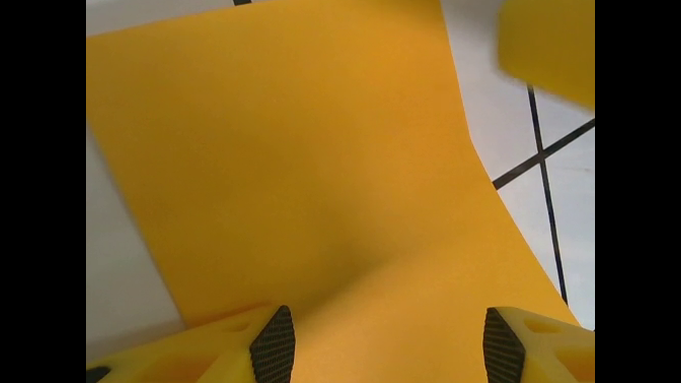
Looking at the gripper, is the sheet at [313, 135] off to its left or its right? left
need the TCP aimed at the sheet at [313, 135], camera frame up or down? up
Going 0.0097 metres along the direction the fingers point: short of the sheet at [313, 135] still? yes
